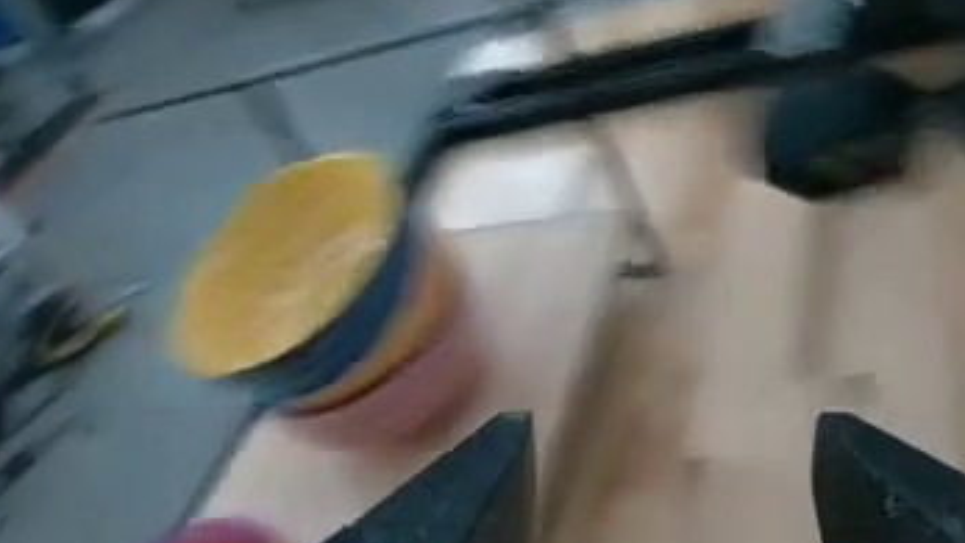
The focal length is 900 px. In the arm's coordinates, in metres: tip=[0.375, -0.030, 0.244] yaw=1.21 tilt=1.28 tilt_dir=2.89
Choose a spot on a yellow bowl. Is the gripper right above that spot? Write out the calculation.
Yellow bowl: at (293, 254)
Going straight down, the gripper lands: below the image
Offset right in the image ≈ -0.201 m
Offset up in the image ≈ 0.272 m
Image right, in the arm's axes = (cos(yaw), sin(yaw)) = (cos(1.21), sin(1.21)) = (0.353, 0.936)
Image up, in the arm's axes = (-sin(yaw), cos(yaw)) = (-0.936, 0.353)
Move = offset right * image right + offset up * image up = -0.201 * (0.353, 0.936) + 0.272 * (-0.936, 0.353) = (-0.326, -0.092) m
Goal = tip + move = (0.375, -0.030) + (-0.326, -0.092) = (0.049, -0.122) m
Distance to move = sqrt((-0.326)^2 + (-0.092)^2) = 0.339 m
Lined up (within 0.02 m)? 0.339 >= 0.02, so no
